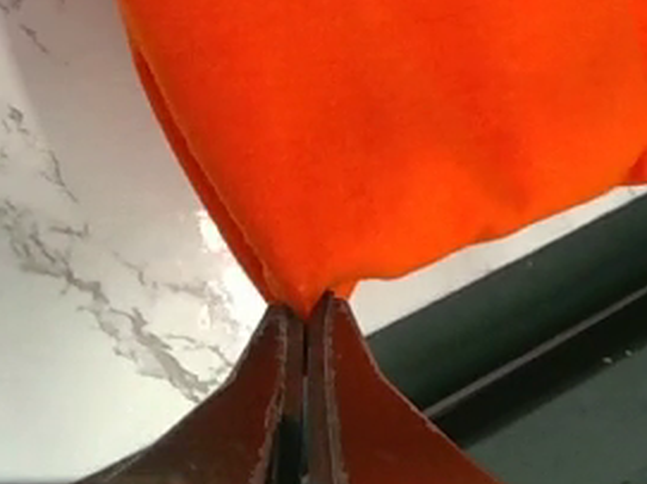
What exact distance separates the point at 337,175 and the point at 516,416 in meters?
0.106

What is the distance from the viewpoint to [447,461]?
3.43 inches

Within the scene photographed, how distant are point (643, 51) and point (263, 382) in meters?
0.137

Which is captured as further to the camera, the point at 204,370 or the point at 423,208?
the point at 204,370

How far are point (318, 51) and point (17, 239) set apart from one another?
2.68 inches

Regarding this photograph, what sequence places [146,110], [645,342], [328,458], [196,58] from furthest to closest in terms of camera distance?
[645,342] → [146,110] → [196,58] → [328,458]

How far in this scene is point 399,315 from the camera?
0.221 metres

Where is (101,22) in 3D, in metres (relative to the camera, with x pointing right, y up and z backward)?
(-0.042, 0.042, -0.176)

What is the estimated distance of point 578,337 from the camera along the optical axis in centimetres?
25.3

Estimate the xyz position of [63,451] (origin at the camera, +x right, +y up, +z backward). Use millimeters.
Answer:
(-53, -43, -193)

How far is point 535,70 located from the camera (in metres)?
0.187

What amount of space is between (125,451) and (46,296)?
0.039 m

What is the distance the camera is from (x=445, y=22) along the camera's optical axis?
0.582 ft

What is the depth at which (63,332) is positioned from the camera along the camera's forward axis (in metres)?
0.187

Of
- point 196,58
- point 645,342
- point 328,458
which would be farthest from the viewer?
point 645,342

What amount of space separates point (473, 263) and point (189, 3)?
4.01 inches

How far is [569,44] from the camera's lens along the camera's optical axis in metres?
0.190

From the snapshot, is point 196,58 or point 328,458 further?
point 196,58

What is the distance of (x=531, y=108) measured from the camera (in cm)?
18.7

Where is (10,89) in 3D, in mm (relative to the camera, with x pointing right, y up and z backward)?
(-58, 28, -172)

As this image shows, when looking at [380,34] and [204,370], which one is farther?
[204,370]

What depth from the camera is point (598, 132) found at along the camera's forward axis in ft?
0.642

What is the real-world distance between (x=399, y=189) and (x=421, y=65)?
2.4cm
